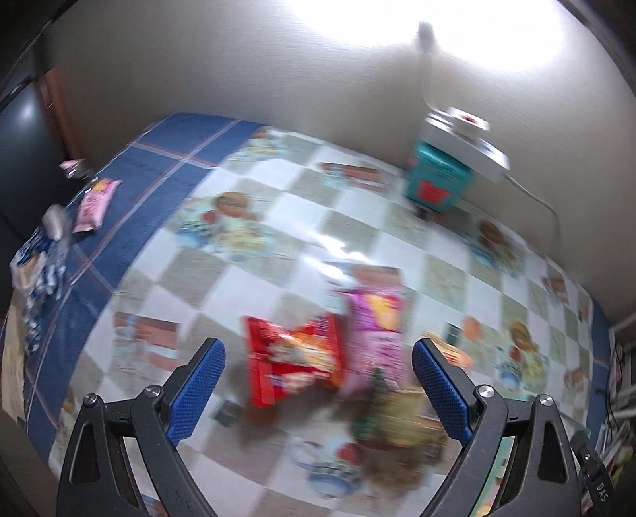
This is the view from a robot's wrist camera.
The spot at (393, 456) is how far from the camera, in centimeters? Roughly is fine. 17 centimeters.
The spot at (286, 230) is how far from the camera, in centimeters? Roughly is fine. 27 centimeters.
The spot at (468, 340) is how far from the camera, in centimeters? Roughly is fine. 23 centimeters.
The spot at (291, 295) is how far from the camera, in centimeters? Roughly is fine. 24 centimeters.
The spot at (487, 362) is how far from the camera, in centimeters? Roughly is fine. 22 centimeters.
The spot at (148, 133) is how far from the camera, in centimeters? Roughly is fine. 36 centimeters.
